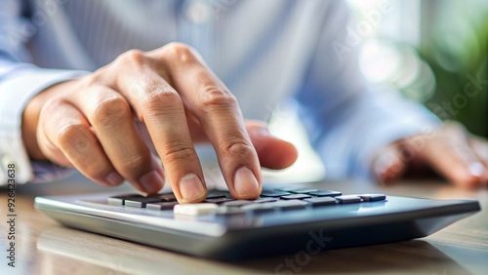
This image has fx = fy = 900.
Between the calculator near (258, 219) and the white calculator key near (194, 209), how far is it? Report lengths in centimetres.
Straight line: 3.6 centimetres.
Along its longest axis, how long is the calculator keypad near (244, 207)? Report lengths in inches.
I'd say 5.4 inches.
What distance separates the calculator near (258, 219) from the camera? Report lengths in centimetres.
38.3 centimetres, roughly.
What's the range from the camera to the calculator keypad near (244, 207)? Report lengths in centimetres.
Somewhere near 41.2 centimetres.
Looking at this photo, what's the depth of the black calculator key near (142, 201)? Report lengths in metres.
Estimated at 0.459 metres.
